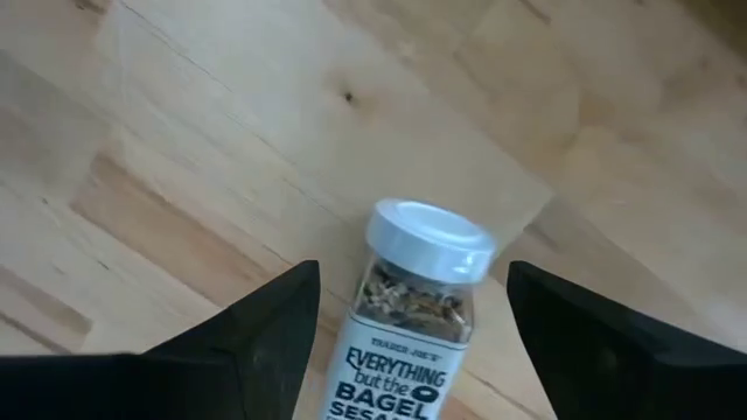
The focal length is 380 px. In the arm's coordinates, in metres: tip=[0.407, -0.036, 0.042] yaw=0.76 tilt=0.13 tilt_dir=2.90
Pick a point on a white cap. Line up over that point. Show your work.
White cap: pixel (421, 237)
Spot straight below the gripper: (414, 254)
Error right in the picture ≈ 0.003 m
Error up in the picture ≈ 0.006 m
Picture right, in the arm's axes = (cos(yaw), sin(yaw)) = (cos(0.76), sin(0.76)) = (0.725, 0.689)
Picture up, in the arm's axes = (-sin(yaw), cos(yaw)) = (-0.689, 0.725)
Move = error right × picture right + error up × picture up = 0.003 × (0.725, 0.689) + 0.006 × (-0.689, 0.725) = (-0.002, 0.006) m
New position = tip + move = (0.407, -0.036) + (-0.002, 0.006) = (0.405, -0.030) m
Distance to move = √((-0.002)² + 0.006²) = 0.006 m
Lined up already (within 0.02 m)? 0.006 < 0.02, so yes
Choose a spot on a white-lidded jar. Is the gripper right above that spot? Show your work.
White-lidded jar: pixel (403, 338)
Spot straight below the gripper: (414, 254)
Error right in the picture ≈ -0.004 m
Error up in the picture ≈ -0.026 m
Picture right, in the arm's axes = (cos(yaw), sin(yaw)) = (cos(0.76), sin(0.76)) = (0.725, 0.689)
Picture up, in the arm's axes = (-sin(yaw), cos(yaw)) = (-0.689, 0.725)
Move = error right × picture right + error up × picture up = -0.004 × (0.725, 0.689) + (-0.026) × (-0.689, 0.725) = (0.015, -0.022) m
New position = tip + move = (0.407, -0.036) + (0.015, -0.022) = (0.422, -0.058) m
Distance to move = √(0.015² + (-0.022)²) = 0.027 m
Lined up (within 0.02 m)? 0.027 ≥ 0.02, so no
